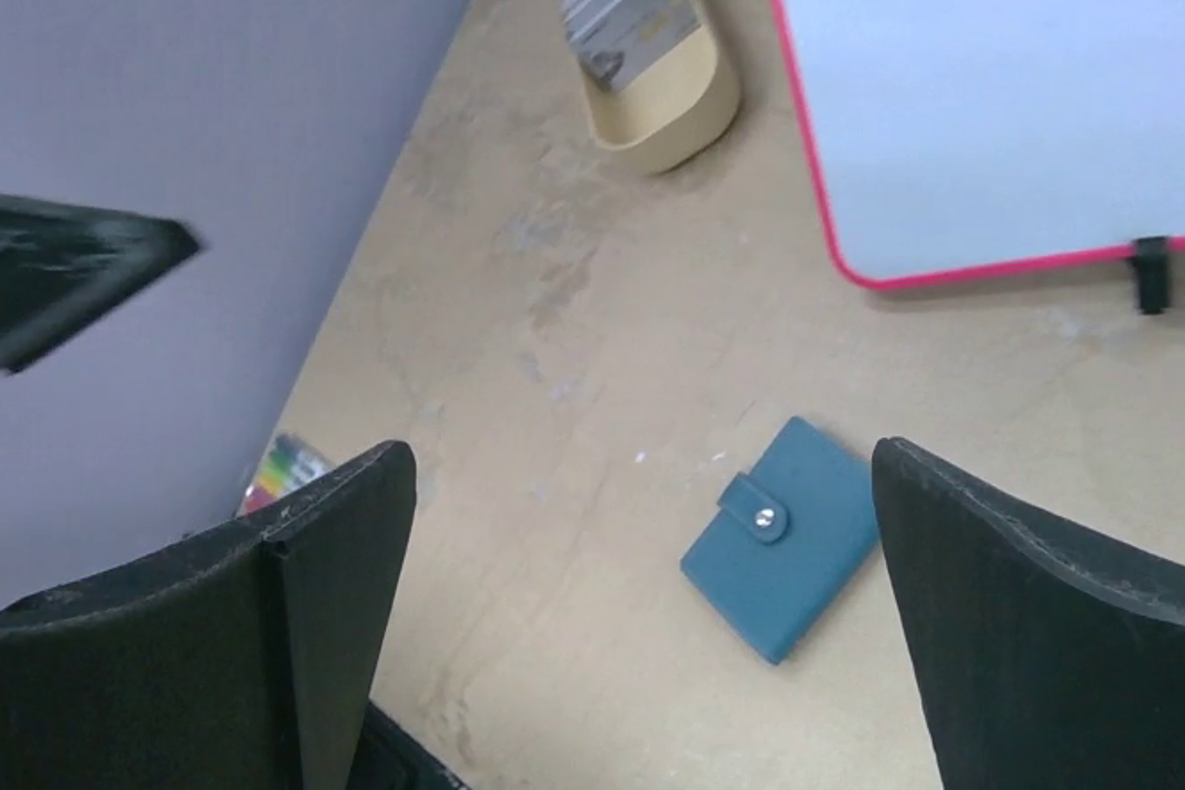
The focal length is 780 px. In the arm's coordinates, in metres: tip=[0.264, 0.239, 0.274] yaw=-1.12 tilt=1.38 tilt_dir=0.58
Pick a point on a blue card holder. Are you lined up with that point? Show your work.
Blue card holder: pixel (783, 545)
Going straight down, the gripper lands at: (965, 615)
Error right in the image ≈ -0.077 m
Error up in the image ≈ 0.038 m
Image right, in the arm's axes = (cos(yaw), sin(yaw)) = (cos(-1.12), sin(-1.12)) = (0.436, -0.900)
Image up, in the arm's axes = (-sin(yaw), cos(yaw)) = (0.900, 0.436)
Move = error right × image right + error up × image up = -0.077 × (0.436, -0.900) + 0.038 × (0.900, 0.436) = (0.001, 0.086) m
New position = tip + move = (0.264, 0.239) + (0.001, 0.086) = (0.265, 0.325) m
Length of the move = √(0.001² + 0.086²) = 0.086 m
Lined up (within 0.02 m)? 0.086 ≥ 0.02, so no
